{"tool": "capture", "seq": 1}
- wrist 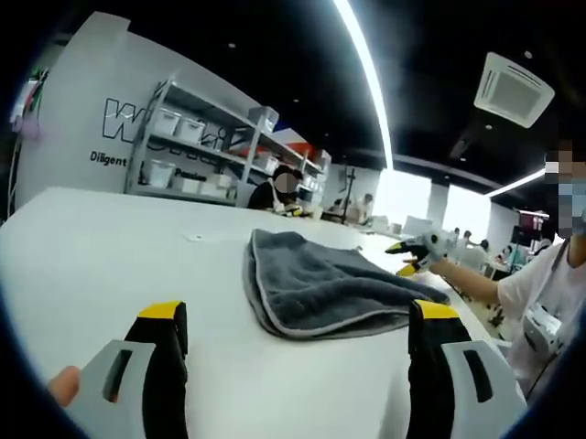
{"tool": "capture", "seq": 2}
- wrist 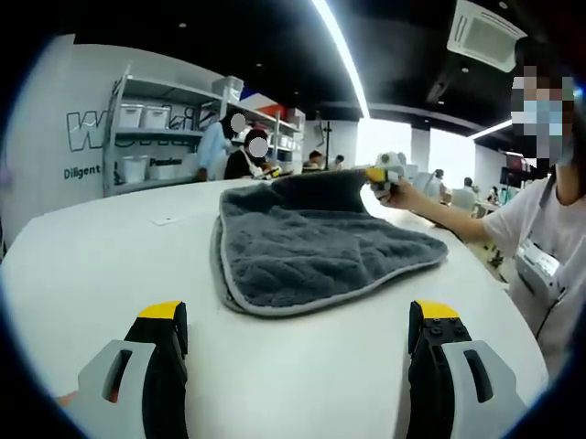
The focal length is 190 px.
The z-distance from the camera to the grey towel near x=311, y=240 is 0.25 m.
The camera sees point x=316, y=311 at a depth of 0.15 m.
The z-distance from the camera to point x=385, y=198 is 0.46 m.
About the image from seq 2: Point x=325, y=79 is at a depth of 3.35 m.
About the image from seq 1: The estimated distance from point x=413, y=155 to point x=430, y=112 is 2.32 m.
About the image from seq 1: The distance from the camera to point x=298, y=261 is 0.34 m.
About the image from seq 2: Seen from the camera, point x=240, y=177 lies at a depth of 1.67 m.
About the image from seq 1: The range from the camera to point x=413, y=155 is 4.53 m.
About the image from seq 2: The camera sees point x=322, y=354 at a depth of 0.10 m.
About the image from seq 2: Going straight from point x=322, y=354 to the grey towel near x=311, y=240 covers 0.16 m.
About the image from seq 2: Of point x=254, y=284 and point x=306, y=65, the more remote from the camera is point x=306, y=65.
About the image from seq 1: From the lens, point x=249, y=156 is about 2.54 m away.
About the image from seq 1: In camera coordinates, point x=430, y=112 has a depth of 2.40 m.
